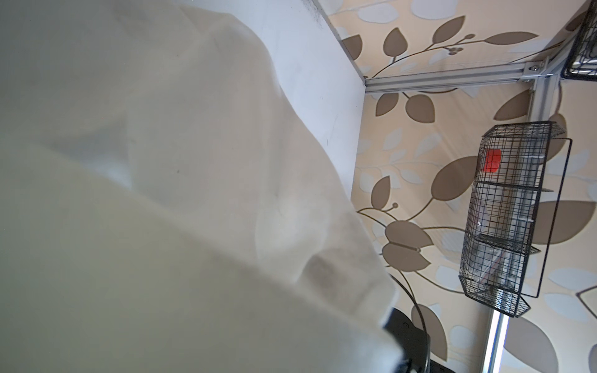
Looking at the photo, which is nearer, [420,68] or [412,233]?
[420,68]

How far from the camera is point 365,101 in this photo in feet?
2.342

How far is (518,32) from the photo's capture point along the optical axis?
403 millimetres

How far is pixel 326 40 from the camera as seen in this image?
1.296 feet

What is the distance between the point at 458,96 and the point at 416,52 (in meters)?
0.192

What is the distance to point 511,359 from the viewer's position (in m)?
0.524

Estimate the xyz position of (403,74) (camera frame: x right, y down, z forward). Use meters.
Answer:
(0.312, -0.308, 0.615)

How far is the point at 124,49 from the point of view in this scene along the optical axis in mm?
151

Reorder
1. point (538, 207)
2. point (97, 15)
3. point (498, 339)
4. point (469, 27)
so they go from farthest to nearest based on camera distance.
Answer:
point (498, 339), point (538, 207), point (469, 27), point (97, 15)

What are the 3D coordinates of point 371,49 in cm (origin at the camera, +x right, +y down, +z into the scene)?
(18.0, -31.4, 51.0)

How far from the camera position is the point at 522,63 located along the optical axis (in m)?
0.489

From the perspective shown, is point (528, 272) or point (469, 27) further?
point (528, 272)

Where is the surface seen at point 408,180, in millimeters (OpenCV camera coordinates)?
(343, -16, 649)

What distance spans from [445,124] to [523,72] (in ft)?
0.575

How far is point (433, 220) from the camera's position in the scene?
0.614 meters

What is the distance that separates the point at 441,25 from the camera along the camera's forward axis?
407 millimetres

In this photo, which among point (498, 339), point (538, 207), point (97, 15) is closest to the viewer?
point (97, 15)

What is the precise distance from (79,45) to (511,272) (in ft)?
2.603

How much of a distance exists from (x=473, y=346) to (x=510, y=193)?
40.1cm

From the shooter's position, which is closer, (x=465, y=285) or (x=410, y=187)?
(x=465, y=285)

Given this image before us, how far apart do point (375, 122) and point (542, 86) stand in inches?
14.78

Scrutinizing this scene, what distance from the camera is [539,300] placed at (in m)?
0.499

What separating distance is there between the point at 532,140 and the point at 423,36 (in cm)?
33.7
